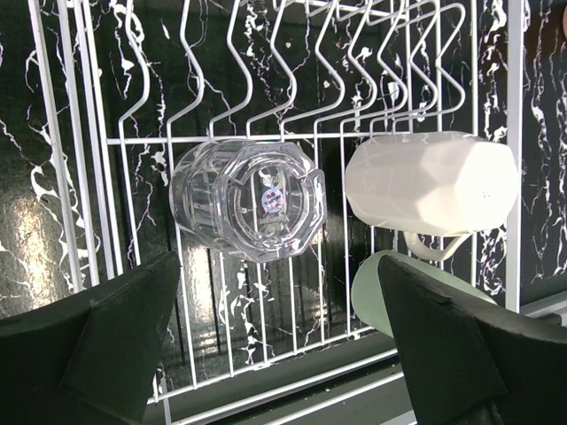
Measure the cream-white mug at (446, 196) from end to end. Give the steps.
Real size ≈ 12.7 cm
Opposite edges: (348, 201), (518, 194)
Apparent size = √((518 − 348)² + (201 − 194)²) = 170 px
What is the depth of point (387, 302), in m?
0.138
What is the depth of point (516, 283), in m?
0.274
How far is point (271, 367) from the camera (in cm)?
32.1
